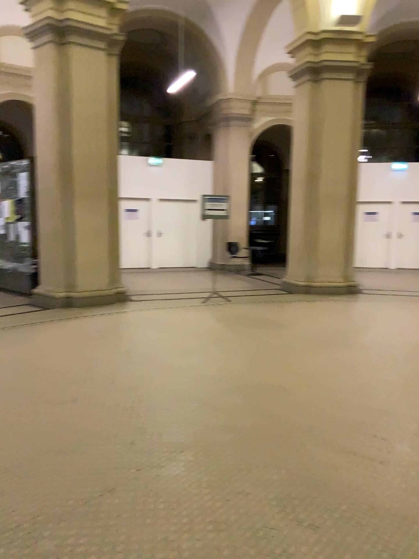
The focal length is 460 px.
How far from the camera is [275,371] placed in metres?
4.25

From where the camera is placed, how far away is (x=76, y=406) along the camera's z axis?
11.1 ft

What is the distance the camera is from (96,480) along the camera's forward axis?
2.43 metres

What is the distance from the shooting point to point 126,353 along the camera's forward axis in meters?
4.70

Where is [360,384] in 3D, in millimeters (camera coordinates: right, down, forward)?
(1297, 950, 3963)

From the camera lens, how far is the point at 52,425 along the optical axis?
3.06 m

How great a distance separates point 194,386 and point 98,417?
90cm

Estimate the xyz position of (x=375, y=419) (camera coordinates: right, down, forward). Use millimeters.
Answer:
(1181, 1033, 3277)

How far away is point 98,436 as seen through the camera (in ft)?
9.57

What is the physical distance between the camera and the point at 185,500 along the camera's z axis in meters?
2.27

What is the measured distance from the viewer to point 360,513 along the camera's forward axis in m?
2.22

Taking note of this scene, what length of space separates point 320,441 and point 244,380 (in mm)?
1175

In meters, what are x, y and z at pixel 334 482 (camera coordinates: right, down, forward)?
(0.67, 1.11, 2.46)

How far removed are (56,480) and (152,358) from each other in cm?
219

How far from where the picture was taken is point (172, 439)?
2904 mm

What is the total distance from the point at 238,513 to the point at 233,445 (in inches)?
25.5
